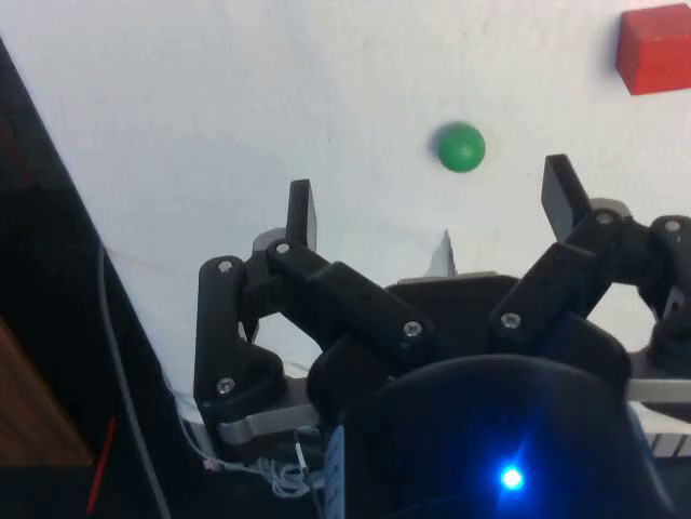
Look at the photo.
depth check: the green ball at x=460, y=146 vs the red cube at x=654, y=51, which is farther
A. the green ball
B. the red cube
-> A.
